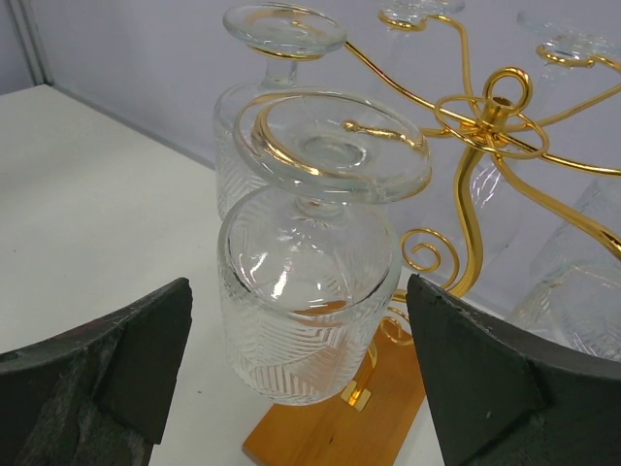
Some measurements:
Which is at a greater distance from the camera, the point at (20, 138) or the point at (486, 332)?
The point at (20, 138).
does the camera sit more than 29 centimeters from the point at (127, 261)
Yes.
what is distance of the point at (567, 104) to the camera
About 39.5 centimeters.
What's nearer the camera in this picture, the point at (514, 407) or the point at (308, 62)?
The point at (514, 407).
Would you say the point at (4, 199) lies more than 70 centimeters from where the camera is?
No.
